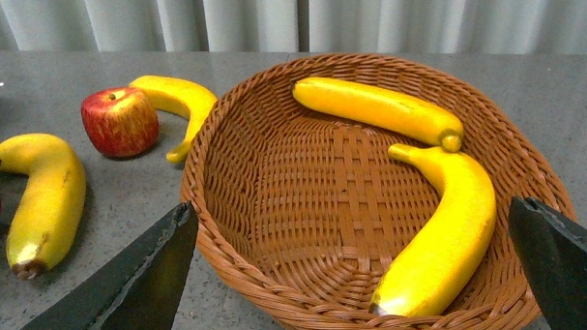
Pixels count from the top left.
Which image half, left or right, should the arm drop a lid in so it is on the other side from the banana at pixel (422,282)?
left
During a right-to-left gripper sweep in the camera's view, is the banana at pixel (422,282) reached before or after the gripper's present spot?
before
